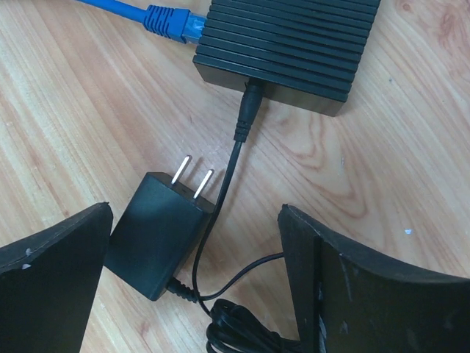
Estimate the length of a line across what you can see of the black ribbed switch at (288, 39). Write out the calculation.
Actual span ≈ 6.4 cm
Edges: (207, 17), (360, 59)
Span in the image = √((360 - 207)² + (59 - 17)²) = 159 px
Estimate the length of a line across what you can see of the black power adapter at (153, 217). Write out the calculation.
Actual span ≈ 3.5 cm
Edges: (128, 204), (197, 242)
Span in the image = √((197 - 128)² + (242 - 204)²) = 79 px
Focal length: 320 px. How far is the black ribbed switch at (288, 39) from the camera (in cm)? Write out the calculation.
Depth = focal length × actual span / span in the image = 320 × 6.4 / 159 = 12.9 cm
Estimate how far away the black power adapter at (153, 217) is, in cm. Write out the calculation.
Depth = focal length × actual span / span in the image = 320 × 3.5 / 79 = 14.2 cm
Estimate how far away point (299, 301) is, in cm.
12.0
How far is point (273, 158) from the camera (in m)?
0.15
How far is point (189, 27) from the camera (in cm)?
14.5
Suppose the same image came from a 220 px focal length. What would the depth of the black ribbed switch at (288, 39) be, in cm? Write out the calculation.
Depth = focal length × actual span / span in the image = 220 × 6.4 / 159 = 8.9 cm
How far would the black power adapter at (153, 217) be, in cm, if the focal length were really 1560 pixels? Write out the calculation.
Depth = focal length × actual span / span in the image = 1560 × 3.5 / 79 = 69.1 cm
